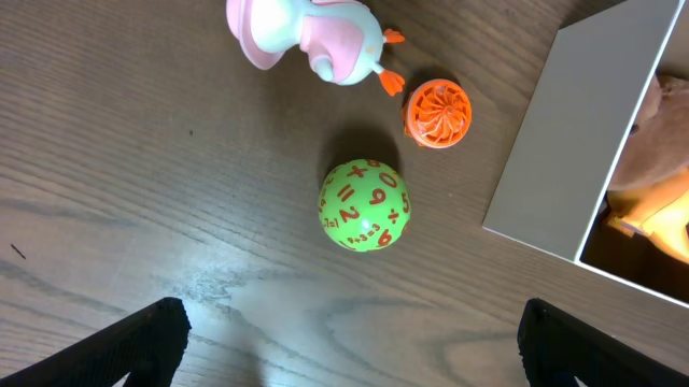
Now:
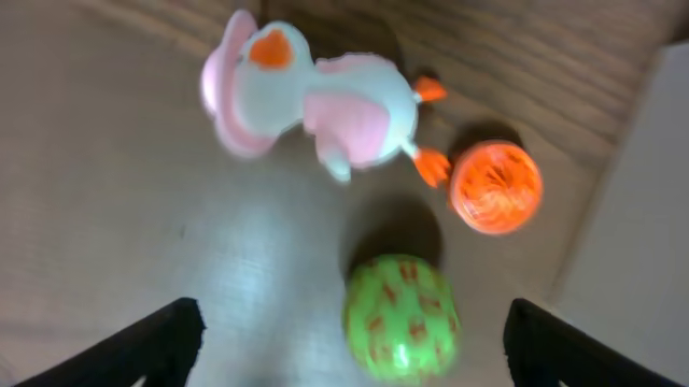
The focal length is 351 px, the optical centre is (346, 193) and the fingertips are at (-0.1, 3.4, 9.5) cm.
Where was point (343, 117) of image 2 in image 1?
[330, 34]
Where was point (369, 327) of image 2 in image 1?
[342, 196]
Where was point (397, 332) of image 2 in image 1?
[364, 198]
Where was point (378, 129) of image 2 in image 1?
[355, 46]
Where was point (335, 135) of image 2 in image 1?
[324, 47]
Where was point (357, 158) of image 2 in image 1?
[339, 67]
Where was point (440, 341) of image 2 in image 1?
[396, 213]
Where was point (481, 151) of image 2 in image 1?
[430, 85]
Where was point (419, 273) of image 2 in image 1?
[381, 166]
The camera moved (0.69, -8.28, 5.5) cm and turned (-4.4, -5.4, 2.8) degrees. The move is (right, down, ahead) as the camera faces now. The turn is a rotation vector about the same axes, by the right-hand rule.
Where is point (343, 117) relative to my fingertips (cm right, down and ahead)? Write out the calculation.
In image 1: (330, 34)
Lens distortion: small
Without the rotation = (330, 34) rotated by (4.4, 5.4, -2.8) degrees = (354, 1)
Shift in y = 1 − 117 = -116 px
Pixels from centre = 1 − 193 = -192 px
Depth = (focal length × move down − pixels from centre × move ahead) / shift = (351 × (-8.28) − (-192) × 5.5) / (-116) = (-2906.28 − (-1056)) / (-116) = -1850.28 / (-116) = 16.0 cm
Right of the camera = (x − centre x) × depth / focal length = (343 − 346) × 16.0 / 351 = -0.1 cm
Down from the camera = (y − centre y) × depth / focal length = (117 − 193) × 16.0 / 351 = -3.5 cm
Offset = (right, down, depth) − fingertips = (-0.1, -3.5, 16.0) − (-0.1, 3.4, 9.5) = (0.0, -6.9, 6.5) cm
Between the fingers? no
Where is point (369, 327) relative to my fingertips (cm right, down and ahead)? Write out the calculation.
In image 1: (342, 196)
Lens distortion: small
Without the rotation = (342, 196) rotated by (4.4, 5.4, -2.8) degrees = (375, 168)
Shift in y = 168 − 327 = -159 px
Pixels from centre = 168 − 193 = -25 px
Depth = (focal length × move down − pixels from centre × move ahead) / shift = (351 × (-8.28) − (-25) × 5.5) / (-159) = (-2906.28 − (-137.5)) / (-159) = -2768.78 / (-159) = 17.4 cm
Right of the camera = (x − centre x) × depth / focal length = (369 − 346) × 17.4 / 351 = 1.1 cm
Down from the camera = (y − centre y) × depth / focal length = (327 − 193) × 17.4 / 351 = 6.6 cm
Offset = (right, down, depth) − fingertips = (1.1, 6.6, 17.4) − (-0.1, 3.4, 9.5) = (1.2, 3.2, 7.9) cm
Between the fingers? no
